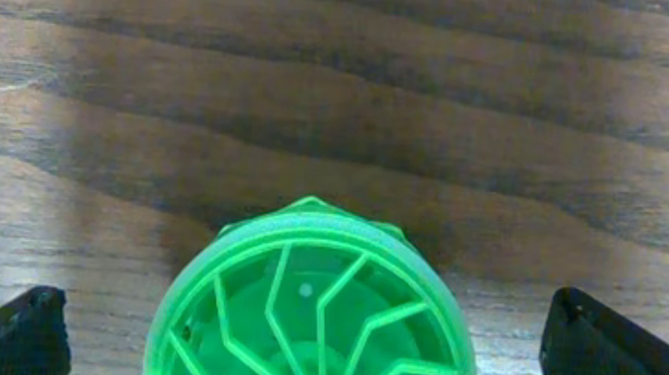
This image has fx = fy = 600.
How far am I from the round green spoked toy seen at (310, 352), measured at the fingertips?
roughly 1.1 cm

